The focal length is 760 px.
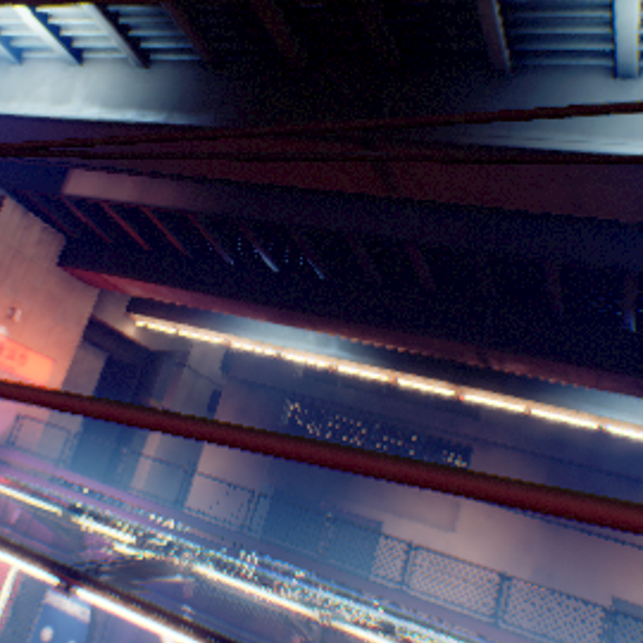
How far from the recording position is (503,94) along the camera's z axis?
1161cm

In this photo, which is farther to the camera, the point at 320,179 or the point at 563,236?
the point at 563,236

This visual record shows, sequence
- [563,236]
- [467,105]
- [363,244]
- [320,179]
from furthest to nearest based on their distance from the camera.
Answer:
[363,244]
[563,236]
[320,179]
[467,105]

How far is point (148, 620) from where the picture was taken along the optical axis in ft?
29.5

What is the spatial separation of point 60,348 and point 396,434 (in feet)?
72.5

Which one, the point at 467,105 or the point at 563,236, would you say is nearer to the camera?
the point at 467,105

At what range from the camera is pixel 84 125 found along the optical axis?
14.8 meters

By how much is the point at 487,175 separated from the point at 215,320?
2074 cm

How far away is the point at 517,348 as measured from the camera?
2175 cm

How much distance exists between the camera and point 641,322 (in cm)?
2093

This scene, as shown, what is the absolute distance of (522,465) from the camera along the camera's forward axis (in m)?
41.7

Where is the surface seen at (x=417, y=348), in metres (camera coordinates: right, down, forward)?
(2.91, 0.69, 24.36)

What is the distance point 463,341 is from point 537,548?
21.8 m

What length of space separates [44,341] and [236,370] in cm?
2107

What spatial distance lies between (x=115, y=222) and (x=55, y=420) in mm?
12060

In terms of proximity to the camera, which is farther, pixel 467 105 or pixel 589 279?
pixel 589 279

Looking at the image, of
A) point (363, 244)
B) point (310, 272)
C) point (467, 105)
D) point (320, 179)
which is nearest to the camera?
point (467, 105)

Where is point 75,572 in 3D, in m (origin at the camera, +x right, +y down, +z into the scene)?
(-3.02, 2.98, 9.47)

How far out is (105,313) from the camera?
105ft

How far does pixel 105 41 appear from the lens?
14472 millimetres

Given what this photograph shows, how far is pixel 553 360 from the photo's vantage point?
21.4 meters

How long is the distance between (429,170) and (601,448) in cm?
3174

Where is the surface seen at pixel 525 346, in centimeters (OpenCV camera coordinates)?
(550, 52, 2171)
